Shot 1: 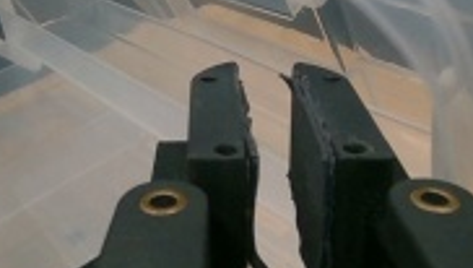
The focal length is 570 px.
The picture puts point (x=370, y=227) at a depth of 78 mm.
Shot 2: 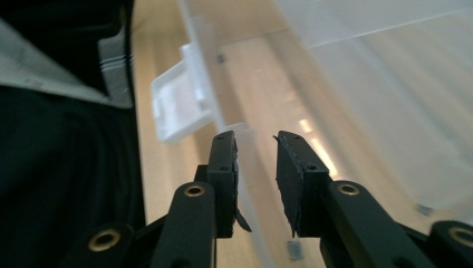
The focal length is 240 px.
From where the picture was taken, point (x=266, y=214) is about 213 mm away.
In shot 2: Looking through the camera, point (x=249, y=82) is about 301 mm away.
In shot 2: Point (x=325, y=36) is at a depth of 340 mm.
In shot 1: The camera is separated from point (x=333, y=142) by 79 mm.
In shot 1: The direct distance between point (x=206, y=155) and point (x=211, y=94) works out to 20 mm.
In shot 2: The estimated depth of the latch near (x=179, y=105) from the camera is 197 mm.
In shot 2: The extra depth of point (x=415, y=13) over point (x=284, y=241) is 156 mm.
